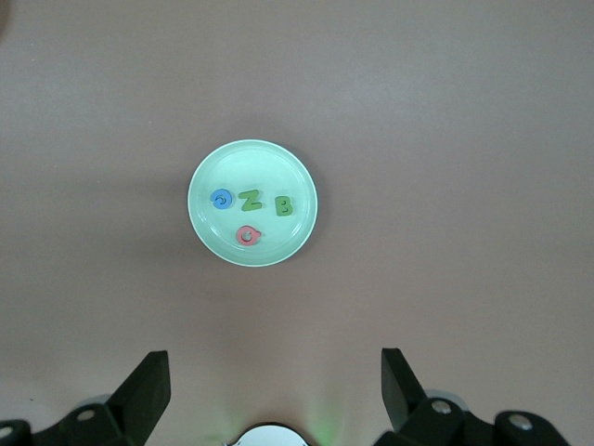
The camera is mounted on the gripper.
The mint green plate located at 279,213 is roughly 19.6 cm across.
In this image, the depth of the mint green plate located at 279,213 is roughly 56.9 cm.
